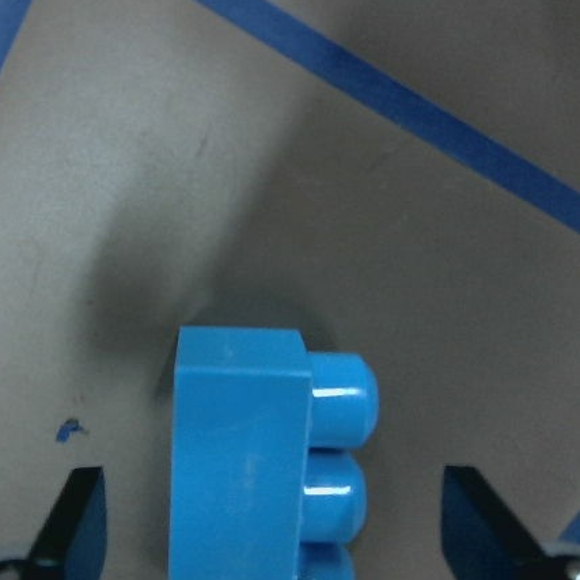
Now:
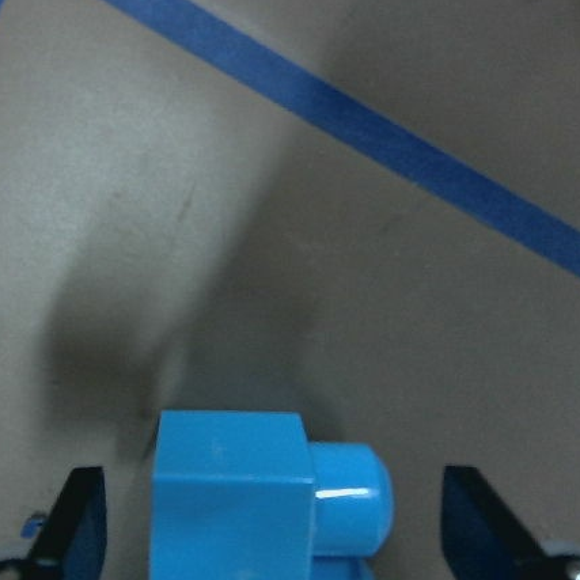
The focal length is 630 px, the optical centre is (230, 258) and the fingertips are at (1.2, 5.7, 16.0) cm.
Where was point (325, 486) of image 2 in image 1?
[320, 387]
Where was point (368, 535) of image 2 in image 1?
[357, 426]
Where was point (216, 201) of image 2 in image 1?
[229, 140]
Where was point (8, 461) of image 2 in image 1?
[46, 371]
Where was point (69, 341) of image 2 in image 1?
[101, 264]
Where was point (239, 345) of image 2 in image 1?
[247, 269]
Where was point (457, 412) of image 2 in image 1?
[435, 330]
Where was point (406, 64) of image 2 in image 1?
[393, 20]
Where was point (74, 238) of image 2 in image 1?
[106, 171]
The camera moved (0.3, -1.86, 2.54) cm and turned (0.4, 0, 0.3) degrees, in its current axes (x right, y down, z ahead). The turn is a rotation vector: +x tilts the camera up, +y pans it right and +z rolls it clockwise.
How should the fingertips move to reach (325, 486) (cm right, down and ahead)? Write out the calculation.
Same point in image 1: (320, 387)
Lens distortion: small
Without the rotation = (320, 387) rotated by (-0.4, 0, -0.3) degrees = (321, 391)
Parallax in y = 391 - 486 = -95 px
Pixels from centre = 391 - 258 = 133 px
Depth = (focal length · move down - pixels from centre · move ahead) / parallax = (630 · (-1.86) - 133 · 2.54) / (-95) = (-1171.8 - 337.82) / (-95) = -1509.62 / (-95) = 15.9 cm
Right of the camera = (x - centre x) · depth / focal length = (325 - 230) · 15.9 / 630 = 2.4 cm
Down from the camera = (y - centre y) · depth / focal length = (486 - 258) · 15.9 / 630 = 5.8 cm
From the fingertips = (right, down, depth) - fingertips = (2.4, 5.8, 15.9) - (1.2, 5.7, 16.0) = (1.2, 0.1, -0.1) cm
Is that point where the fingertips would close? yes
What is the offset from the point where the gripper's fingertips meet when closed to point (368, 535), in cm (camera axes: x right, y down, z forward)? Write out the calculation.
Same point in image 1: (357, 426)
Lens distortion: small
Without the rotation = (357, 426) rotated by (-0.4, 0, -0.3) degrees = (358, 430)
Parallax in y = 430 - 535 = -105 px
Pixels from centre = 430 - 258 = 172 px
Depth = (focal length · move down - pixels from centre · move ahead) / parallax = (630 · (-1.86) - 172 · 2.54) / (-105) = (-1171.8 - 436.88) / (-105) = -1608.68 / (-105) = 15.3 cm
Right of the camera = (x - centre x) · depth / focal length = (368 - 230) · 15.3 / 630 = 3.4 cm
Down from the camera = (y - centre y) · depth / focal length = (535 - 258) · 15.3 / 630 = 6.7 cm
From the fingertips = (right, down, depth) - fingertips = (3.4, 6.7, 15.3) - (1.2, 5.7, 16.0) = (2.2, 1.0, -0.7) cm
Is that point where the fingertips would close? maybe
